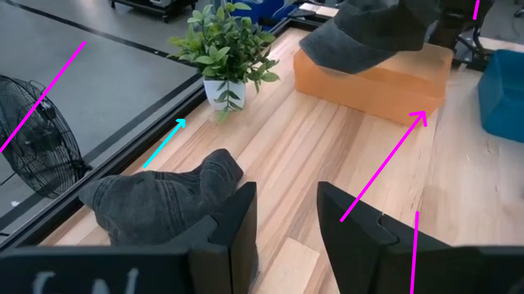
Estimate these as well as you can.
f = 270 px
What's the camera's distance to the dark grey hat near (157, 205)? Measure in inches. 10.9 inches
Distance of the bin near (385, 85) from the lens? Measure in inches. 16.3 inches
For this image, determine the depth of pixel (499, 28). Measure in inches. 97.8 inches
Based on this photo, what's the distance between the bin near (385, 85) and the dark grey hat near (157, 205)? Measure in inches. 14.5 inches
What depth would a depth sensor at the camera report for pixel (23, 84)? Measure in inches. 40.6 inches
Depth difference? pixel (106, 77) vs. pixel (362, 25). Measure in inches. 66.9 inches
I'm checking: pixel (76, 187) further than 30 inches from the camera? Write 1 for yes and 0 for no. 0
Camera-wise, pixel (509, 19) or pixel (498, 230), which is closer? pixel (498, 230)
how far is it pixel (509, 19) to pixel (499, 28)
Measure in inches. 12.1 inches
